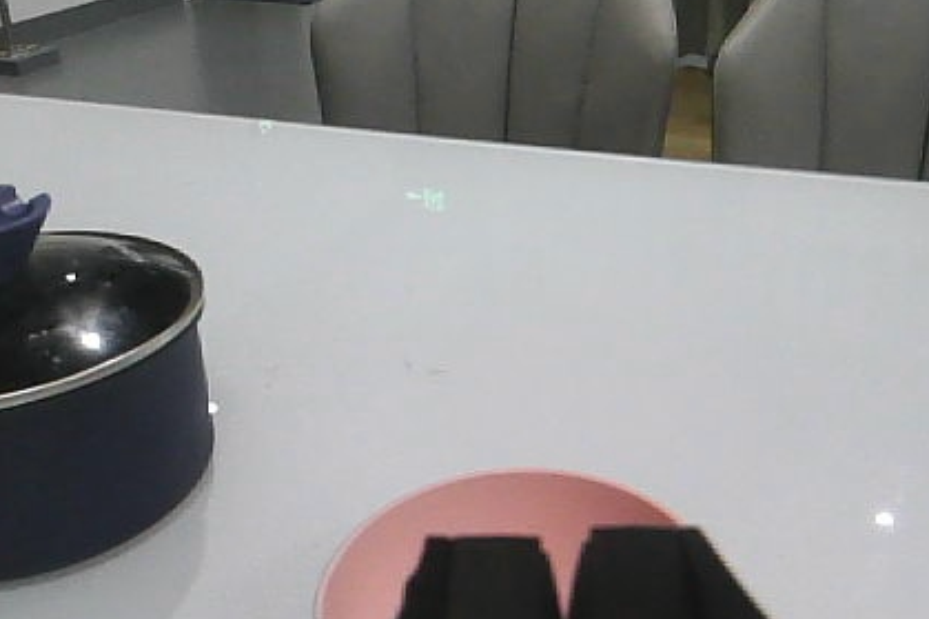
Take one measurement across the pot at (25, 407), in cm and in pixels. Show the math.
Real size ≈ 15.5 cm
Opposite edges: (24, 203), (24, 575)
Apparent size = 575 − 203 = 372 px
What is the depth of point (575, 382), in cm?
59.9
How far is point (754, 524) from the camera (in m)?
0.487
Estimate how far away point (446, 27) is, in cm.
143.4
